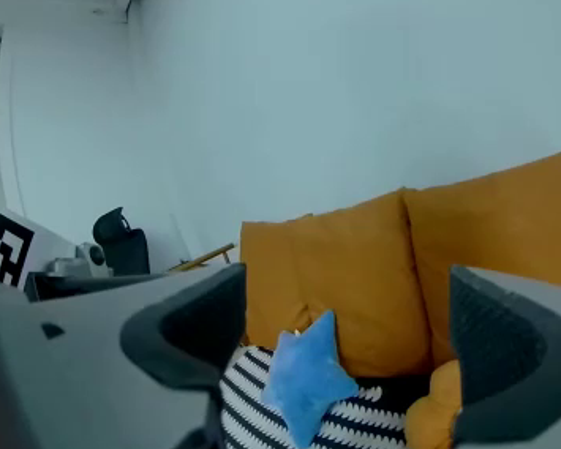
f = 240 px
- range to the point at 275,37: 0.655m
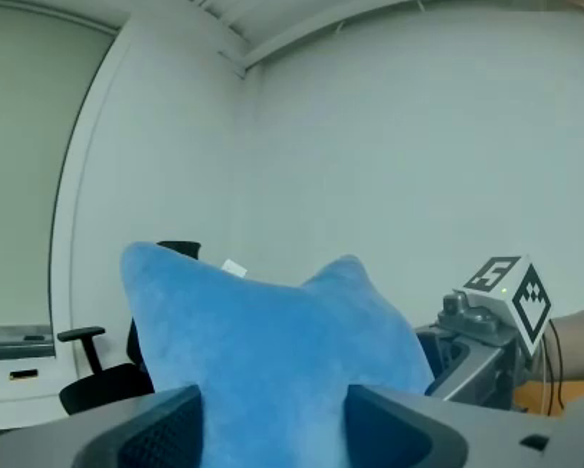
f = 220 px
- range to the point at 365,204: 1.005m
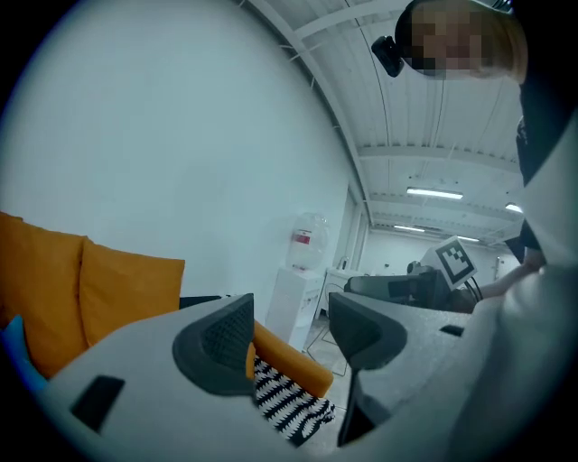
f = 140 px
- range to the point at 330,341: 1.308m
